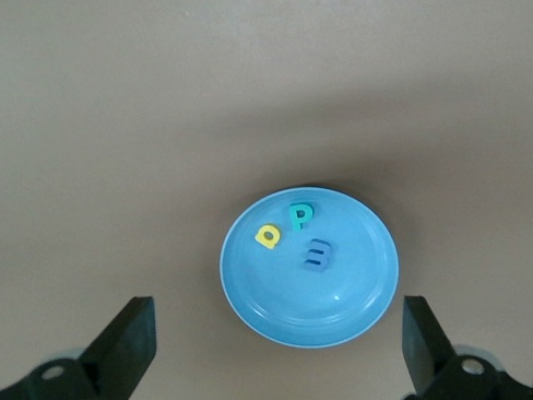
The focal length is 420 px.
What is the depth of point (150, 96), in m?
0.452
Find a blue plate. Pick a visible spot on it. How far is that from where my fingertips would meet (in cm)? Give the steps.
Where the fingertips would meet: pixel (280, 305), depth ~ 16.4 cm
Blue plate: pixel (309, 258), depth ~ 47.9 cm
Ahead = object depth - fingertip depth = 47.9 - 16.4 = 31.5 cm
Right of the fingertips ~ 1.3 cm
Down from the fingertips ~ 6.5 cm
Distance = sqrt(ahead**2 + right**2 + down**2) = sqrt(31.5**2 + 1.3**2 + 6.5**2) = 32.2 cm
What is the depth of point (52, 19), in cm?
43.5
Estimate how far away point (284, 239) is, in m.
0.481
